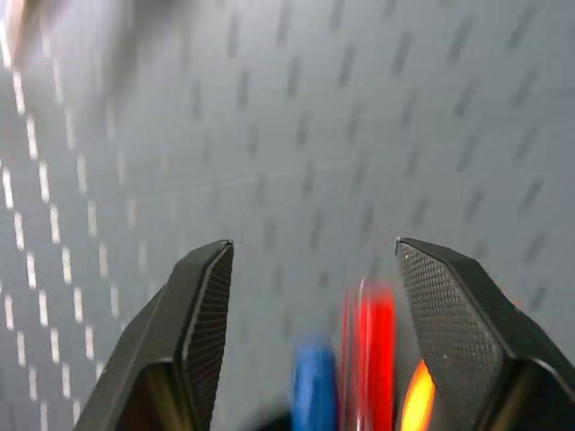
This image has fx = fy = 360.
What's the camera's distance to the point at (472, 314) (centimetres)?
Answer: 6.6 cm
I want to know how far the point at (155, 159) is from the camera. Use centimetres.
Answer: 18.5 cm
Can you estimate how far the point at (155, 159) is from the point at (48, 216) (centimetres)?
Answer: 7.0 cm
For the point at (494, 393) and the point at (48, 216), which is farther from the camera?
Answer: The point at (48, 216)
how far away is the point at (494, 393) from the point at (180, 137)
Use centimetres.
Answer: 16.8 cm
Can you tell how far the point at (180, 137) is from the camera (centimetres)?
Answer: 18.2 cm
